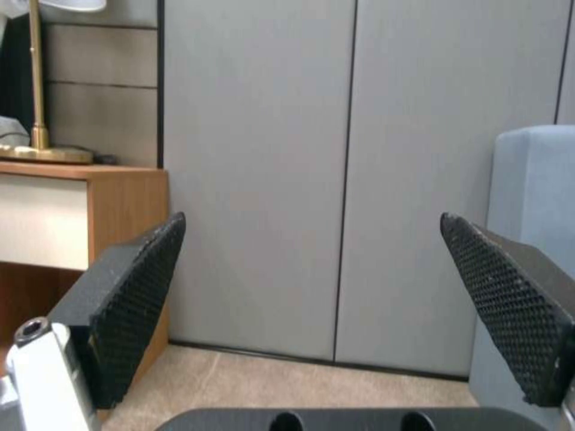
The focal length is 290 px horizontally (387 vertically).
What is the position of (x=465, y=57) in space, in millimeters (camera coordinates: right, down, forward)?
(453, -302, 746)

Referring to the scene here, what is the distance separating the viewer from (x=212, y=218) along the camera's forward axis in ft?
2.98

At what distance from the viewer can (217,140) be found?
2.854 ft

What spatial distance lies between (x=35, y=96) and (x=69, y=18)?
249mm

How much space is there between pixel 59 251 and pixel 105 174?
0.493 feet

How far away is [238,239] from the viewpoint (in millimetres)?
908

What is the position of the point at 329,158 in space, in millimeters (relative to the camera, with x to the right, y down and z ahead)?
(117, -118, 835)

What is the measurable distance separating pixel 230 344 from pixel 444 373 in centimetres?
67.4

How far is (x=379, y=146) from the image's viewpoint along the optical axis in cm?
81.0

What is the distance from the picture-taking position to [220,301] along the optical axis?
0.95 m

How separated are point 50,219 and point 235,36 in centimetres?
55.8

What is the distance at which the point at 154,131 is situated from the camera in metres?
0.89

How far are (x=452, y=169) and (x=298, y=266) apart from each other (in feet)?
1.57

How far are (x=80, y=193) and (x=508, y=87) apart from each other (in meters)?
1.01

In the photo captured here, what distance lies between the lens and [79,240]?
59.8 centimetres

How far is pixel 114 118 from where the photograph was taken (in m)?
0.89

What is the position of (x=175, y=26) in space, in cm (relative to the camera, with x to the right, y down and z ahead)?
(-32.5, -40.6, 83.6)

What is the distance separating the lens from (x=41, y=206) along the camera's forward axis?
592 millimetres
